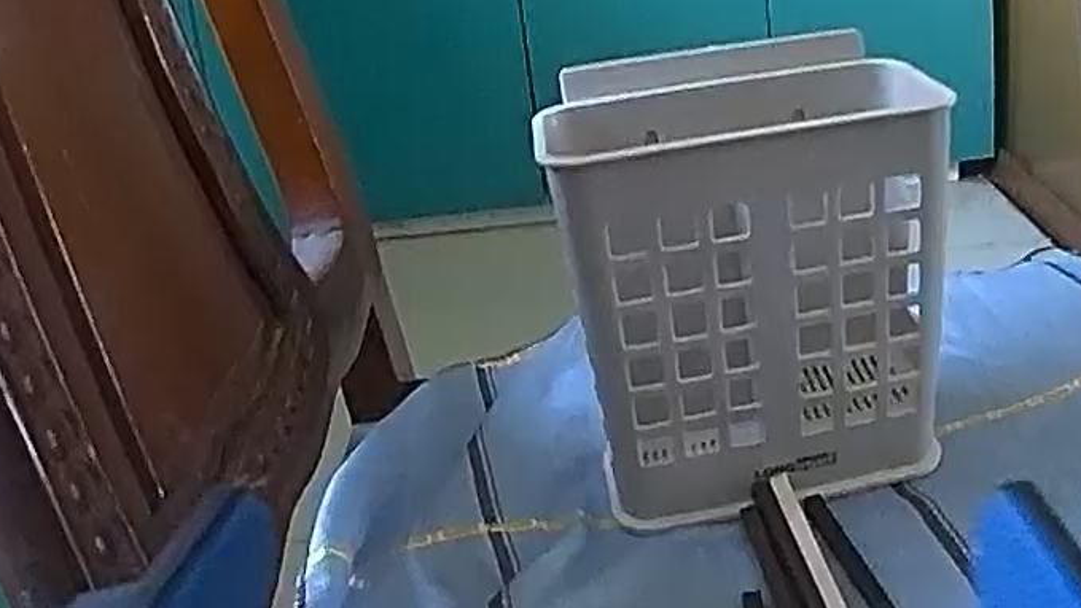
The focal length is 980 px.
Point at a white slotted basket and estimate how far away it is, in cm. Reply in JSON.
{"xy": [755, 194], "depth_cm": 32.3}
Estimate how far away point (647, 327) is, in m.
0.341
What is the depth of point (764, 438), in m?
0.365
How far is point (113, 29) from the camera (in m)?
0.280
